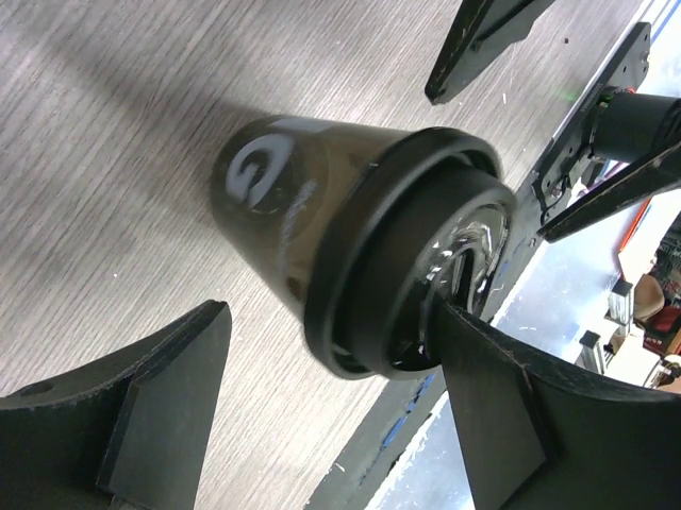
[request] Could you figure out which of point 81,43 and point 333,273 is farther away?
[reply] Point 81,43, by depth.
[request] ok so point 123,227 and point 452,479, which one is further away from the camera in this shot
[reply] My answer is point 452,479.
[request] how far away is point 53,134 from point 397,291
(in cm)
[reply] I get 12.8cm.
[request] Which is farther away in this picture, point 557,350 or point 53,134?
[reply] My answer is point 557,350.
